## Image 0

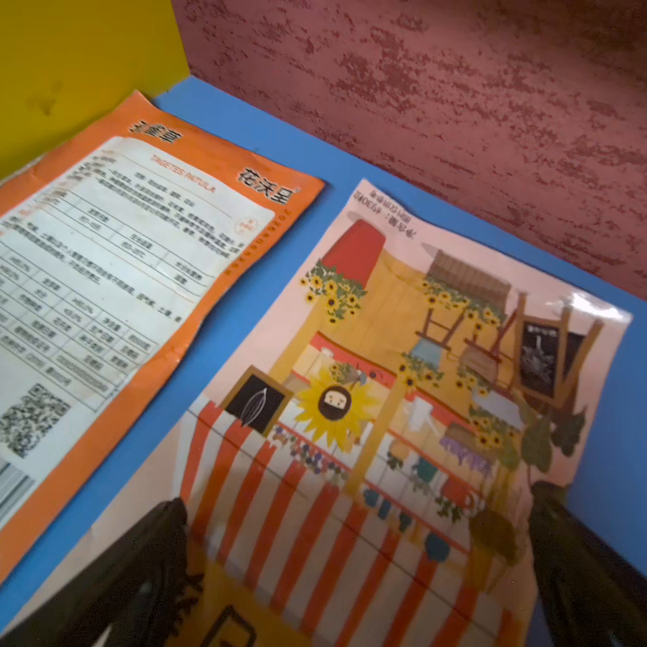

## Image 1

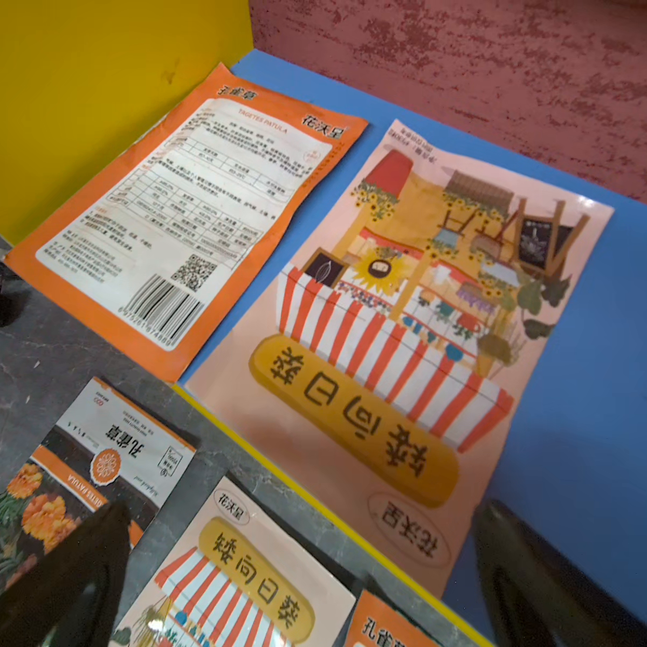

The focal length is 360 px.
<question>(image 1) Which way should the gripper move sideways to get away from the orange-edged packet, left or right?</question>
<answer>right</answer>
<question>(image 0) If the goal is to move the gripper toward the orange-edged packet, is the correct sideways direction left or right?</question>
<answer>left</answer>
